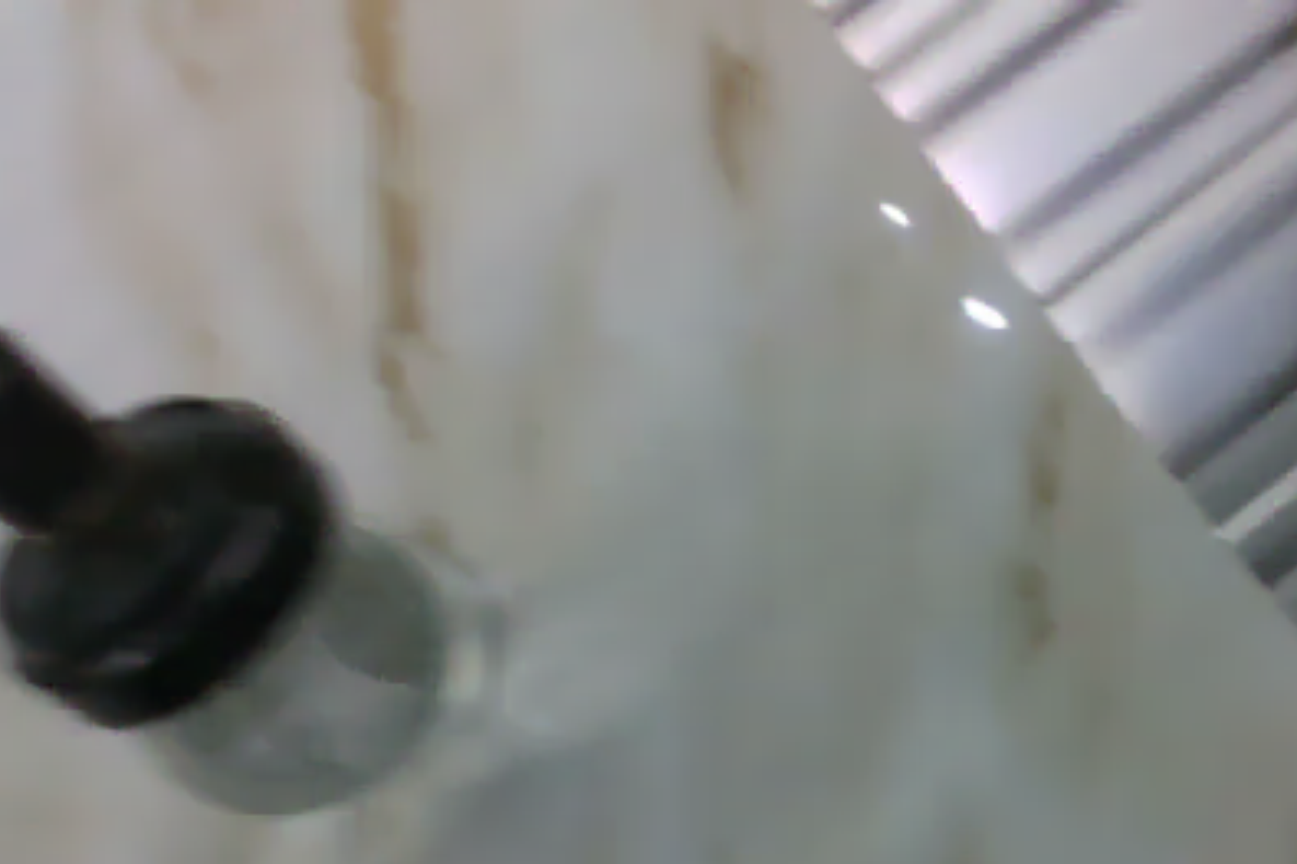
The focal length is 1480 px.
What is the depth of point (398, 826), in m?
0.391
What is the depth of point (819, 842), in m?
0.403
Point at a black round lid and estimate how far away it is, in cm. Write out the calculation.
Location: (165, 504)
Edge pixels: (5, 558), (258, 411)
Apparent size = √((258 - 5)² + (558 - 411)²) = 293 px
Physical size ≈ 5.1 cm
Distance from the camera = focal length × physical size / apparent size = 1480 × 5.1 / 293 = 25.8 cm
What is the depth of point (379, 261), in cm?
39.4
